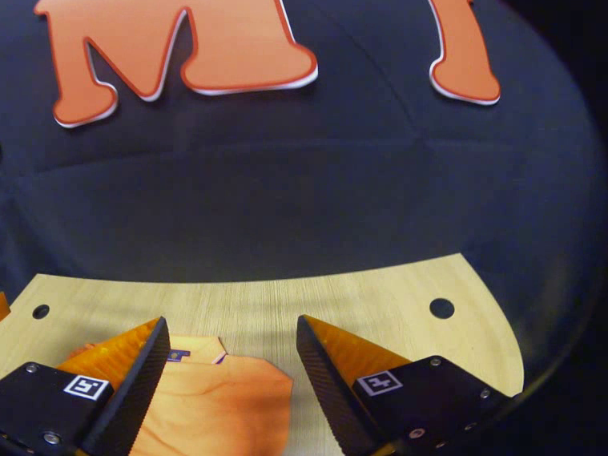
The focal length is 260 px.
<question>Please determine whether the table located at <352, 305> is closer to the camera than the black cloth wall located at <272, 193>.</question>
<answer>No</answer>
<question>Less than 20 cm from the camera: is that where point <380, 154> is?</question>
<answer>No</answer>
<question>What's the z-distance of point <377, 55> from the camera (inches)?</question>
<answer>Roughly 9.0 in</answer>
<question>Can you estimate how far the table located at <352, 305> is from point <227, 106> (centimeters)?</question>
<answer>Roughly 40.2 cm</answer>
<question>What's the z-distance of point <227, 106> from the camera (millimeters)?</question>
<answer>Roughly 251 mm</answer>
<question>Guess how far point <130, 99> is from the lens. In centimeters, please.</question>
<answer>Roughly 21.6 cm</answer>
